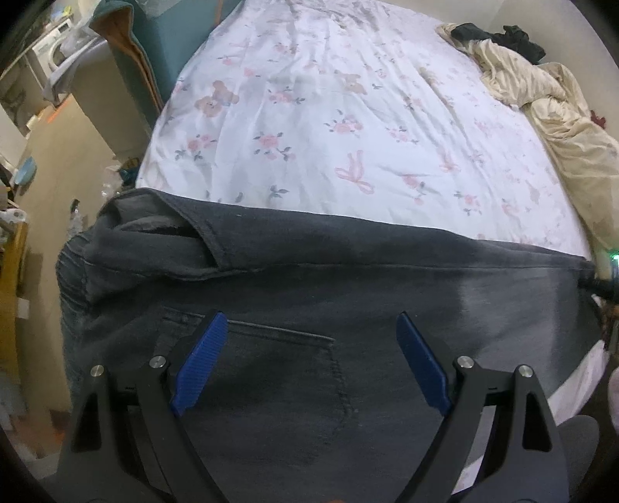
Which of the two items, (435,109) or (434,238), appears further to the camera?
(435,109)

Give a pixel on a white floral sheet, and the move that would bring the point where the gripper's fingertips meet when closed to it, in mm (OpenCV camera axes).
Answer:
(348, 115), offset (54, -225, 170)

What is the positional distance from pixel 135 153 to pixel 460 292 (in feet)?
3.067

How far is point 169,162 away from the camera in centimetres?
23.5

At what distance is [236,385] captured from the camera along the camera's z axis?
0.558 feet

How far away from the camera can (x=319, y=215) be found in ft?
0.646

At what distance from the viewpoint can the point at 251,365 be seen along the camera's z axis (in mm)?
179

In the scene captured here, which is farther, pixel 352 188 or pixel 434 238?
pixel 352 188

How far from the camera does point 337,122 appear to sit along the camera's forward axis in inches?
11.55

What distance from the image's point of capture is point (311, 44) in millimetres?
353

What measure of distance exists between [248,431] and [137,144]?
32.37 inches

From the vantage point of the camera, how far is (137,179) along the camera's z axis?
0.741 ft

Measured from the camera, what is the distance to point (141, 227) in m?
0.148

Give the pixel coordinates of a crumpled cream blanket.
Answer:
(560, 115)

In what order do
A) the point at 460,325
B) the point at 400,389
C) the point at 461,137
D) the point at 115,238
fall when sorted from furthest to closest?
the point at 461,137 > the point at 460,325 > the point at 400,389 > the point at 115,238

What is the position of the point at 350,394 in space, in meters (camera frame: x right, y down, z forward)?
(0.035, 0.130, 0.182)

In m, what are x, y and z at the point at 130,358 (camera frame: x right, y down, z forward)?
(-0.163, 0.099, 0.152)

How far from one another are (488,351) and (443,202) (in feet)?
0.676

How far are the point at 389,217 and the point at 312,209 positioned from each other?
0.088 meters
